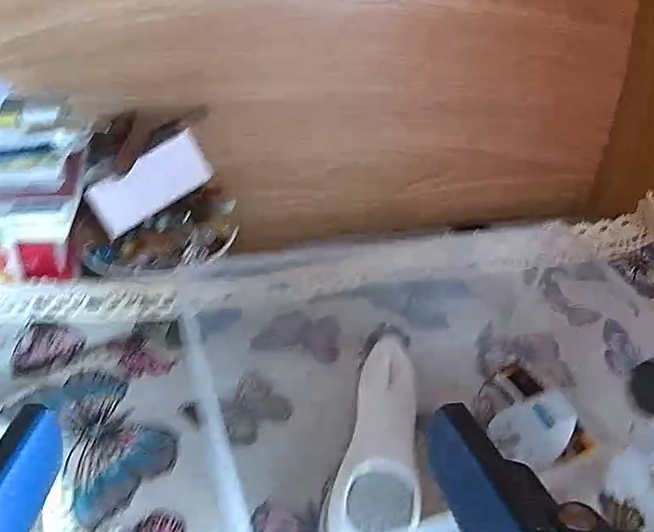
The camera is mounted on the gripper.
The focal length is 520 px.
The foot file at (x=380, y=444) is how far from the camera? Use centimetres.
around 22.3 centimetres
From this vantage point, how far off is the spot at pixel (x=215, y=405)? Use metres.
around 0.266 metres
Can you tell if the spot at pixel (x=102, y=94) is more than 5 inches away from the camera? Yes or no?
yes
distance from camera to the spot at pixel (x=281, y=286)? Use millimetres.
around 345 millimetres
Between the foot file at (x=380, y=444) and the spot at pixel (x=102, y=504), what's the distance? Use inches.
around 5.2 inches
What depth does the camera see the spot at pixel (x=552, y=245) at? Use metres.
around 0.429 metres
